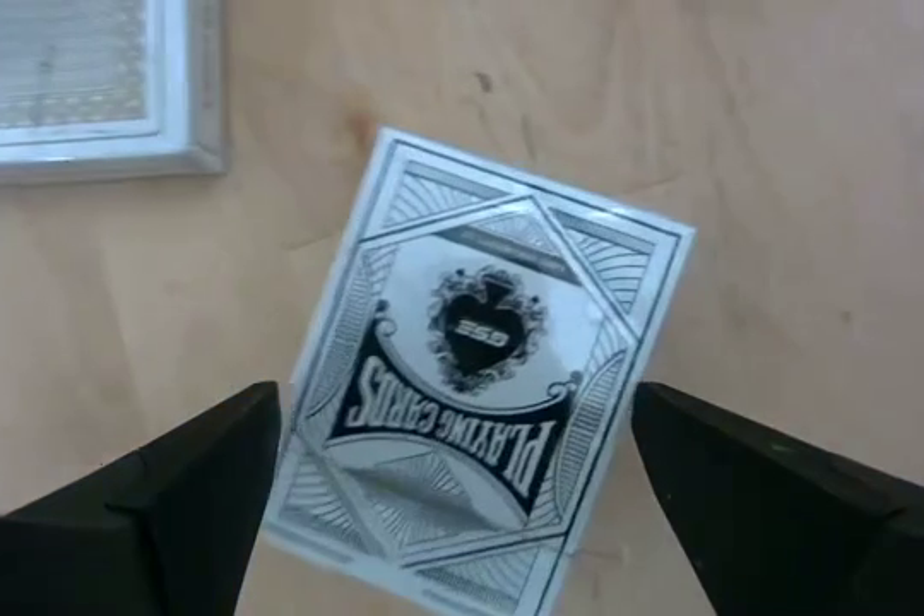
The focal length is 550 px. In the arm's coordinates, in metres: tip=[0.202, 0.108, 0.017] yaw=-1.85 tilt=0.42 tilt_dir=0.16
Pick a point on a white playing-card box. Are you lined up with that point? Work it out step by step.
White playing-card box: pixel (473, 367)
Spot straight below the gripper: (462, 400)
Error right in the image ≈ 0.002 m
Error up in the image ≈ 0.007 m
Image right, in the arm's axes = (cos(yaw), sin(yaw)) = (cos(-1.85), sin(-1.85)) = (-0.276, -0.961)
Image up, in the arm's axes = (-sin(yaw), cos(yaw)) = (0.961, -0.276)
Move = error right × image right + error up × image up = 0.002 × (-0.276, -0.961) + 0.007 × (0.961, -0.276) = (0.006, -0.004) m
Target = tip + move = (0.202, 0.108) + (0.006, -0.004) = (0.208, 0.104) m
Distance to move = √(0.006² + (-0.004)²) = 0.007 m
Lined up (within 0.02 m)? 0.007 < 0.02, so yes
